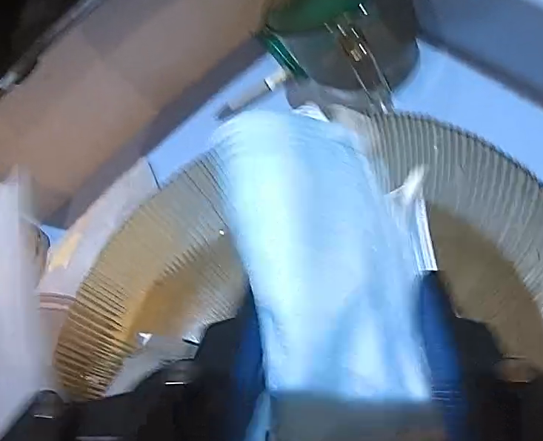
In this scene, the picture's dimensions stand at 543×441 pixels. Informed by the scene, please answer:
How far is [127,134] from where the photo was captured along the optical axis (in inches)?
19.06

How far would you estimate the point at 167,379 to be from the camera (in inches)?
3.33

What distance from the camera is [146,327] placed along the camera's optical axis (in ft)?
0.900

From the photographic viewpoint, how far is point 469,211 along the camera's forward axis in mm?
208

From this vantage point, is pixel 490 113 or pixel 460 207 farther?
pixel 490 113

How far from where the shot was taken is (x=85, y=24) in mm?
387

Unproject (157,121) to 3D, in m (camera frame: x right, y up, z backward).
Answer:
(-0.124, 0.102, -0.470)

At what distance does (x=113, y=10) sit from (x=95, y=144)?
5.84 inches

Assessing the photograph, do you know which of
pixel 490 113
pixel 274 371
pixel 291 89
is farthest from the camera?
pixel 291 89

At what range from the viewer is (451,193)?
0.704 feet

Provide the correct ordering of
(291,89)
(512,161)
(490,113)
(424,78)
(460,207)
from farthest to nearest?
(291,89) → (424,78) → (490,113) → (460,207) → (512,161)

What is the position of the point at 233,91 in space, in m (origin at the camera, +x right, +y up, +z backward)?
(-0.038, 0.123, -0.430)

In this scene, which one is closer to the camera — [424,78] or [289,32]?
[289,32]

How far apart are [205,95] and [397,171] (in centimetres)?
27.4

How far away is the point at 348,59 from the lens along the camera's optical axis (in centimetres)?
28.0

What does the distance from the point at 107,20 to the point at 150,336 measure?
0.988 feet

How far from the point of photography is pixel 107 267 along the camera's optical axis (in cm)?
26.5

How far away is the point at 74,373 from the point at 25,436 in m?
0.198

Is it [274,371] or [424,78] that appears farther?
[424,78]

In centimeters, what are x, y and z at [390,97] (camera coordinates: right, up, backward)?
(8.5, 8.8, -31.3)

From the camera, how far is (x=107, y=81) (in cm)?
43.6

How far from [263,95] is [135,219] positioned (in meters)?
0.186

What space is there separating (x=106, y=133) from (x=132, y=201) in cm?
11.6
